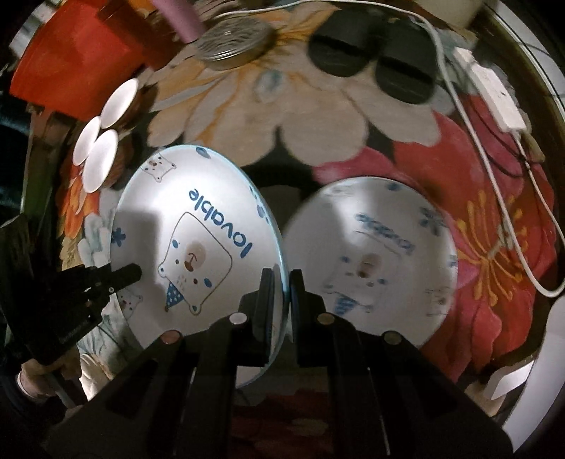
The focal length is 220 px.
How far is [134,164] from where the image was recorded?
301 millimetres

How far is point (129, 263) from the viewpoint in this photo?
0.17 meters

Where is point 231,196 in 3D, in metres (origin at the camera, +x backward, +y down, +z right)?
(-0.141, -0.019, -0.032)

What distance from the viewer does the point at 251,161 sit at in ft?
0.84

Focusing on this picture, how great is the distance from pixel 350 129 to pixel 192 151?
0.630ft

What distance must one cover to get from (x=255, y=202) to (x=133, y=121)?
0.38m

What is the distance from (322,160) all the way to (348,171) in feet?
0.10

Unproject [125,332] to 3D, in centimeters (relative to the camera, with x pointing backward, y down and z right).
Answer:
(-27.1, 18.8, -26.6)

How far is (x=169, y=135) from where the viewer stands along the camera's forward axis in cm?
29.1

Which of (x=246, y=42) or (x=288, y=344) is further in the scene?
(x=246, y=42)

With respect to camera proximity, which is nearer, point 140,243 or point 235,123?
point 140,243

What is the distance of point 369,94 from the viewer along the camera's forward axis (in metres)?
0.24

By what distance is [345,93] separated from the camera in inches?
9.60

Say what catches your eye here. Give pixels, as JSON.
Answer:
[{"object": "trailing white cable", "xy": [478, 141]}, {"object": "pink cylinder", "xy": [180, 13]}, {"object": "red block", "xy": [77, 53]}]

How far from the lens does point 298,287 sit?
0.313ft

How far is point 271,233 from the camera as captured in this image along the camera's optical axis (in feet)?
0.39

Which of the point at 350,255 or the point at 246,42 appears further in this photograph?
the point at 246,42

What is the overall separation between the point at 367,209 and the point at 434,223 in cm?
6.9
